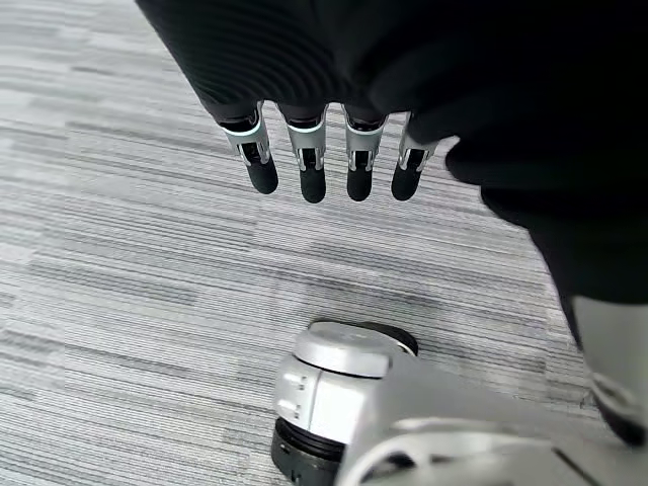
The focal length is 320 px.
Prompt: Is the spot at (238,136) at a shallower depth than the spot at (163,371)? Yes or no?
Response: Yes

Prompt: Is the spot at (193,197) nearer than 100 cm to the camera or not? Yes or no?
Response: Yes

Prompt: Tell me the distance between the spot at (163,371) and the spot at (450,431).
Response: 51.1 cm

